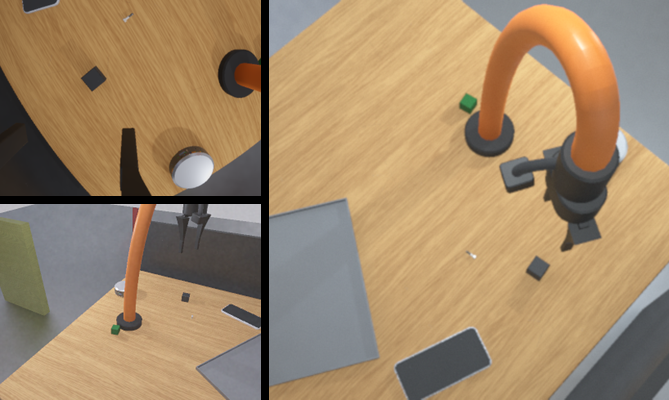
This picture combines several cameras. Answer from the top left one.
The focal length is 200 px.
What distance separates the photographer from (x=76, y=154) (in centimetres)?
35.7

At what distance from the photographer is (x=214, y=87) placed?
1.110 feet

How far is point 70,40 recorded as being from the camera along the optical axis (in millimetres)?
306

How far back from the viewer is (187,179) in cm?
34.3

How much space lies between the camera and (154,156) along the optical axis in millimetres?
365

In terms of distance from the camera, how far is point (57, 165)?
44.1 cm

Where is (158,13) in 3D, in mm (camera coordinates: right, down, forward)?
(48, -139, 302)

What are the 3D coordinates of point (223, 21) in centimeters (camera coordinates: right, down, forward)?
(17.1, -13.4, 30.9)

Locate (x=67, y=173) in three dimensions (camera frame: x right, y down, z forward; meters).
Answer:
(-0.158, 0.196, 0.465)

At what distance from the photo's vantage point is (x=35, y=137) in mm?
417

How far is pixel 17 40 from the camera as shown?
0.30 metres

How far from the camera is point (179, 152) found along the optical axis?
1.165 feet
